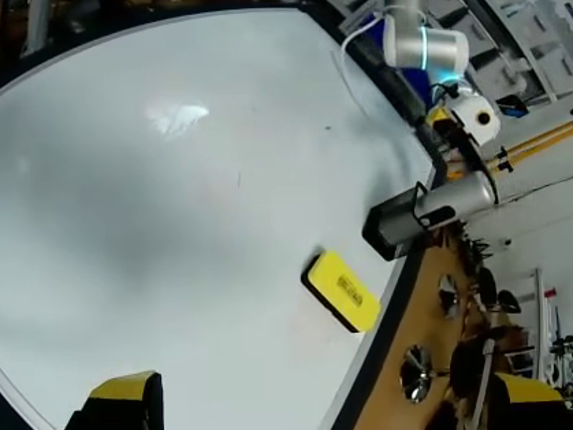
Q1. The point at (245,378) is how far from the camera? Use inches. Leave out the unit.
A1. 9.9

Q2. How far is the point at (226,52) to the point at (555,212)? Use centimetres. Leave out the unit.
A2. 291.3

